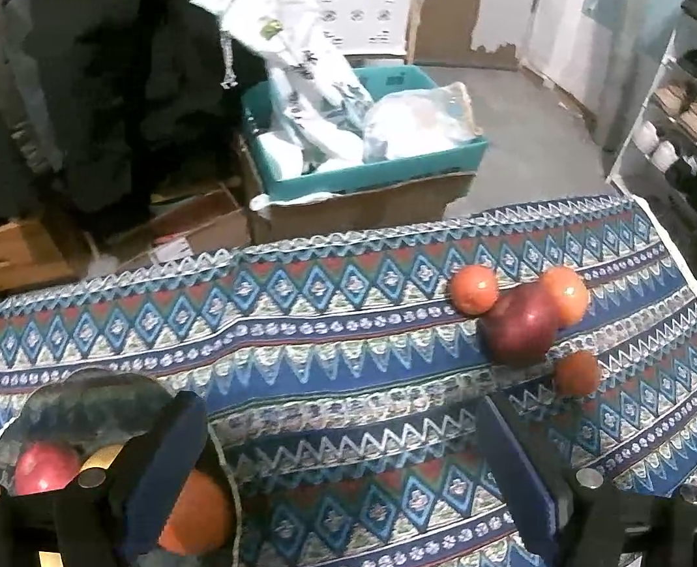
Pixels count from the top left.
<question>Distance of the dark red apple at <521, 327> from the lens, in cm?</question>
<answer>31.6 centimetres.</answer>
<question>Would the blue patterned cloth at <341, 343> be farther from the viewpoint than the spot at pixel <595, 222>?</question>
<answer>No.</answer>
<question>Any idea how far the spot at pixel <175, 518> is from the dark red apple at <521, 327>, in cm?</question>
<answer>29.9 centimetres.</answer>
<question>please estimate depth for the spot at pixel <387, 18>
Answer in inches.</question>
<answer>25.0 inches.</answer>
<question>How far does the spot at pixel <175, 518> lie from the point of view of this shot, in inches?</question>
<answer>7.8 inches.</answer>
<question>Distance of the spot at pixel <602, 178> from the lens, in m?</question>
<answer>1.177 metres.</answer>
